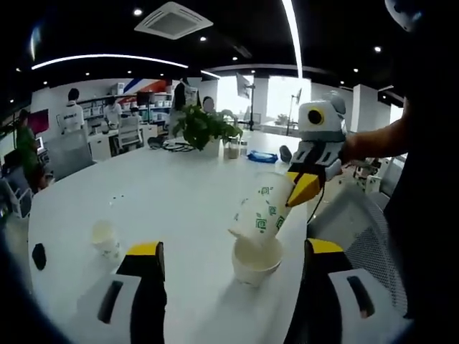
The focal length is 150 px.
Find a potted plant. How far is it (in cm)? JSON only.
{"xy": [201, 127], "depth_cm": 75.6}
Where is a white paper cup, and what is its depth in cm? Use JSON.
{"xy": [254, 263], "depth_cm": 18.1}
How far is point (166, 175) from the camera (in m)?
0.633
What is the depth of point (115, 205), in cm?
39.2
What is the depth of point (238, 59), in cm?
429.2
